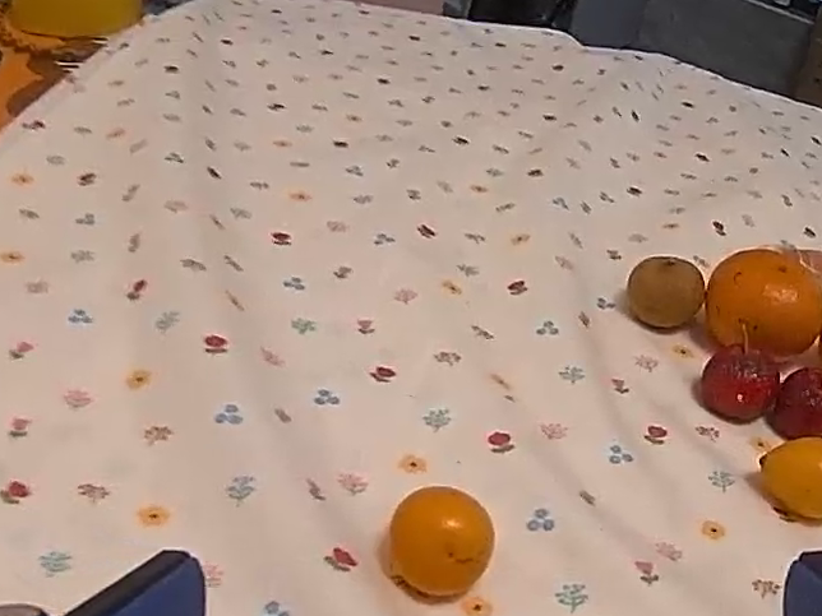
Input: With +z pointing forward from the camera, does the brownish-green fruit at 664,290 have the lesser z coordinate compared with the lone small orange fruit at 440,538?
Output: No
Input: Would shifting the brownish-green fruit at 664,290 a little to the left in the picture bring it closer to the lone small orange fruit at 440,538 there?
Output: Yes
Input: Suppose the picture is reflected across a vertical line. Would the brownish-green fruit at 664,290 then sit to the left or right of the lone small orange fruit at 440,538?
Output: Left
